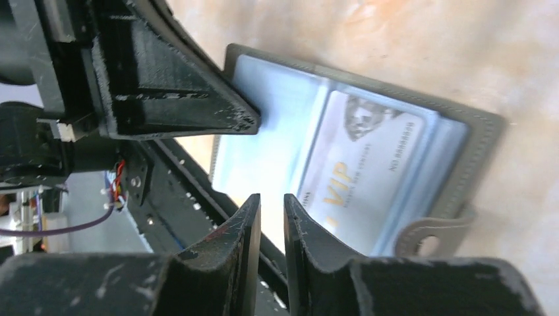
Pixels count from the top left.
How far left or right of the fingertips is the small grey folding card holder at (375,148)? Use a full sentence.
In the left-right direction, the small grey folding card holder at (375,148) is displaced from the claw by 5 centimeters right.
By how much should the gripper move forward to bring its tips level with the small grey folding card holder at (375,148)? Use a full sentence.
Looking down the gripper's axis, the fingertips are behind the small grey folding card holder at (375,148) by 2 centimeters.
